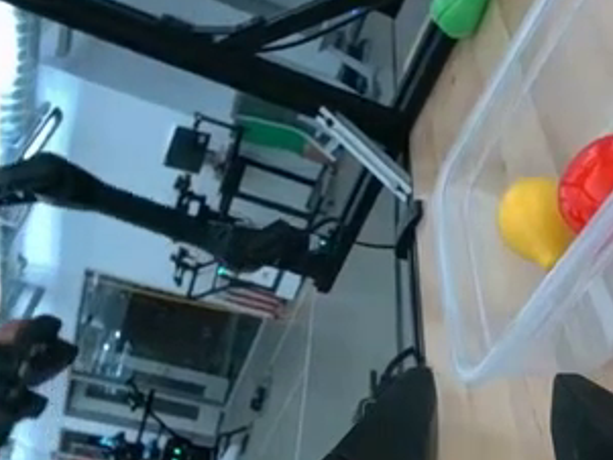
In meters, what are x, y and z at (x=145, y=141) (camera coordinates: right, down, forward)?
(-1.081, -0.600, 4.896)

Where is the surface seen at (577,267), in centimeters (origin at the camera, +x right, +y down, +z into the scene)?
(9.9, 1.3, 23.0)

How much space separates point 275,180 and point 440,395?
458.6 cm

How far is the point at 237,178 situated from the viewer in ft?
16.41

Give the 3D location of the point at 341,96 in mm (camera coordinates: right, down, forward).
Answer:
(43, -152, 777)

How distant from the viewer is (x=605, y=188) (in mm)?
268

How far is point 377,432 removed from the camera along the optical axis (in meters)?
0.08

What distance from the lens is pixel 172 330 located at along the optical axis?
4.41m

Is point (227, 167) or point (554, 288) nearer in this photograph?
point (554, 288)

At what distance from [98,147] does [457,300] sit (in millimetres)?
4835

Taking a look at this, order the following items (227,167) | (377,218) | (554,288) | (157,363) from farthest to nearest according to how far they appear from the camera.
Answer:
1. (227,167)
2. (157,363)
3. (377,218)
4. (554,288)

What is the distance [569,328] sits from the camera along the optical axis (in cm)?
29.1

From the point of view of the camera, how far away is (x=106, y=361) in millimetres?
4346

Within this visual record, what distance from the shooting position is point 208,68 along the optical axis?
2.482 feet

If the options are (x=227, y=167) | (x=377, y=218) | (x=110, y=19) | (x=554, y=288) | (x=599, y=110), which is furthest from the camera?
(x=227, y=167)

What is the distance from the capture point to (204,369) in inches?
173.61

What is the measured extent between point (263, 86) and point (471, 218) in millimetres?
406

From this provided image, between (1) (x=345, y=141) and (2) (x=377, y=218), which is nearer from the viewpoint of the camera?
(1) (x=345, y=141)

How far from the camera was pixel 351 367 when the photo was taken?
10.512ft

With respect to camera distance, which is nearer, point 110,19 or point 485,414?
point 485,414

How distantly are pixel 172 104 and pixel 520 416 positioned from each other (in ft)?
15.44

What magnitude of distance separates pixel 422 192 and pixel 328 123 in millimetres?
162

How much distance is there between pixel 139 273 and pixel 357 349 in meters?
1.99
